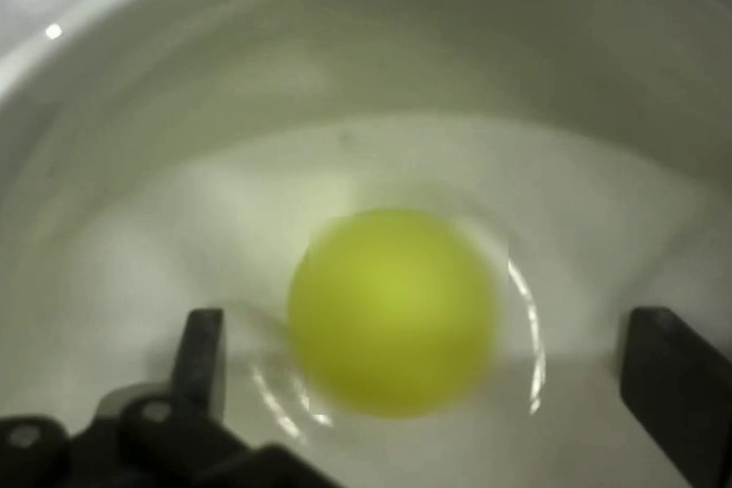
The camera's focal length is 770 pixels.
* **the ball span across (cm):** 4.2
* **depth of the ball (cm):** 14.5
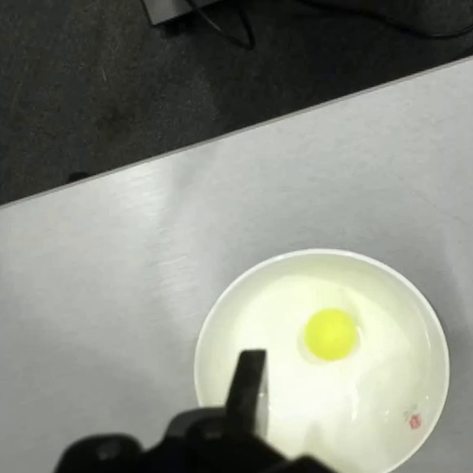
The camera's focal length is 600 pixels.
* **the yellow ball span across (cm):** 4.1
* **depth of the bowl (cm):** 45.8
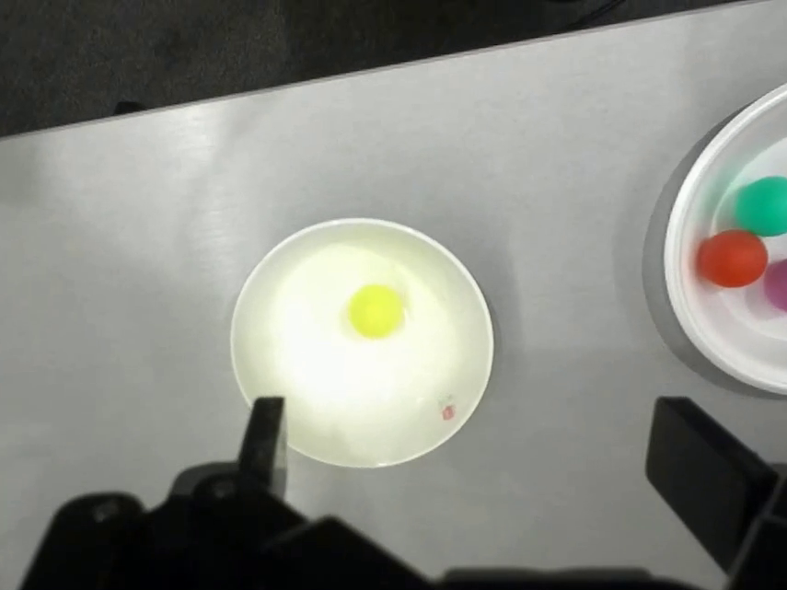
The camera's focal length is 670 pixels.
* **depth of the white bowl (cm):** 50.0
